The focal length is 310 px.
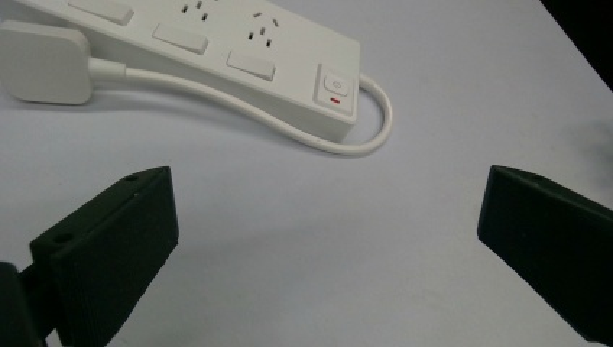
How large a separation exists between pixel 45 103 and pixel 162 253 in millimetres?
144

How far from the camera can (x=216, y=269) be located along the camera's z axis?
16.2cm

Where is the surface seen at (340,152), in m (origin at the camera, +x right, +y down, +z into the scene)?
(0.024, -0.015, 0.221)

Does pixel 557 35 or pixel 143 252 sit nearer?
pixel 143 252

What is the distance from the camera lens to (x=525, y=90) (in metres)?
0.376

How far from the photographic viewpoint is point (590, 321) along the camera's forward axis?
0.066 metres

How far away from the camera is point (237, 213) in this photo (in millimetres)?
180

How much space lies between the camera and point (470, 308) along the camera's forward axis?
8.28 inches

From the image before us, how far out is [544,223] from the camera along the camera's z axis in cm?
7.4

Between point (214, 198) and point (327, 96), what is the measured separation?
0.323 feet

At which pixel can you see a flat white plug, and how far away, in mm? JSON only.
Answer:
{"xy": [44, 61], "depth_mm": 150}

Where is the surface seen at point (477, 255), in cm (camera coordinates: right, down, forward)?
(12.8, 6.1, 23.3)

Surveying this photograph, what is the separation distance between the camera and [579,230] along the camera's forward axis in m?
0.067

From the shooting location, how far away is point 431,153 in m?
0.263

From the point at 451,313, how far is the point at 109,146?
23.0cm

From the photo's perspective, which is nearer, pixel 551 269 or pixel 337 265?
pixel 551 269

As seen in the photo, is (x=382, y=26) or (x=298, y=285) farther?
(x=382, y=26)

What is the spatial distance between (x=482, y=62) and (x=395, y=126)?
19.0 centimetres
